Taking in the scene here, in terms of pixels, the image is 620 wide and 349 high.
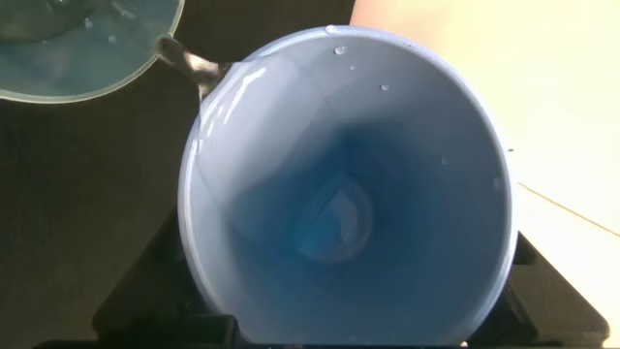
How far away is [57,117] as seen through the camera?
18.4 centimetres

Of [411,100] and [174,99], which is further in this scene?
[174,99]

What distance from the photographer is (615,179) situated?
1.197ft

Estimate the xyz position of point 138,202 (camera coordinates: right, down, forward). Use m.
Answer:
(-0.148, 0.021, 0.272)

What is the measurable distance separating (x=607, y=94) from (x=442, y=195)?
39.8 cm

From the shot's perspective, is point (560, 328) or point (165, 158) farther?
point (165, 158)

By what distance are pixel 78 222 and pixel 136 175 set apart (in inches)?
2.04

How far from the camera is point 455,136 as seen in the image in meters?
0.086

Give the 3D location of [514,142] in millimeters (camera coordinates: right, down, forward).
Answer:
(262, -44, 395)

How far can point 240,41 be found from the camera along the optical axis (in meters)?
0.270

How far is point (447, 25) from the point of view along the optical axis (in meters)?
0.387

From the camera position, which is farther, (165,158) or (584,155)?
(584,155)

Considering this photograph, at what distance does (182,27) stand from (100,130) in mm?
90

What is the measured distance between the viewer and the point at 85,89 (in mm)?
95

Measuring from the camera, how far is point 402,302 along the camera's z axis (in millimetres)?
96

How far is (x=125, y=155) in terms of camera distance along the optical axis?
0.236m

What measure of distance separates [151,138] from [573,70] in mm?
447
